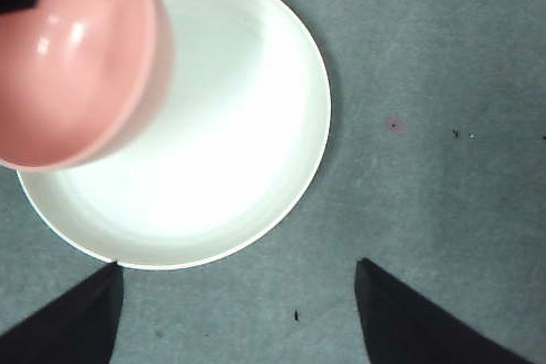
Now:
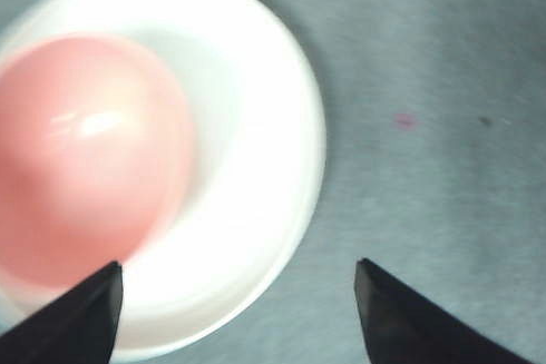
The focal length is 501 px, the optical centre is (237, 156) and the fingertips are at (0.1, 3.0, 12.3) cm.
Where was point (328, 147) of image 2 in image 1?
[329, 135]
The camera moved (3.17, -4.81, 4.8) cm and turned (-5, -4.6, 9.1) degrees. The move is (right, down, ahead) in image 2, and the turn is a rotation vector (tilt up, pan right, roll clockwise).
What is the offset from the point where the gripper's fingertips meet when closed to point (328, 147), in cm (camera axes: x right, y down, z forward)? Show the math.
Match in image 1: (329, 135)
Lens distortion: small
With the camera's turn undone = (329, 135) rotated by (5, 4.6, -9.1) degrees = (364, 72)
Shift in y = 72 - 147 = -75 px
Pixels from centre = 72 - 156 = -84 px
Depth = (focal length × move down - pixels from centre × move ahead) / shift = (501 × (-4.81) - (-84) × 4.8) / (-75) = (-2409.81 - (-403.2)) / (-75) = -2006.61 / (-75) = 26.8 cm
Right of the camera = (x - centre x) × depth / focal length = (328 - 237) × 26.8 / 501 = 4.9 cm
Down from the camera = (y - centre y) × depth / focal length = (147 - 156) × 26.8 / 501 = -0.5 cm
From the fingertips = (right, down, depth) - fingertips = (4.9, -0.5, 26.8) - (0.1, 3.0, 12.3) = (4.8, -3.5, 14.5) cm
Is that point where the fingertips would close? no
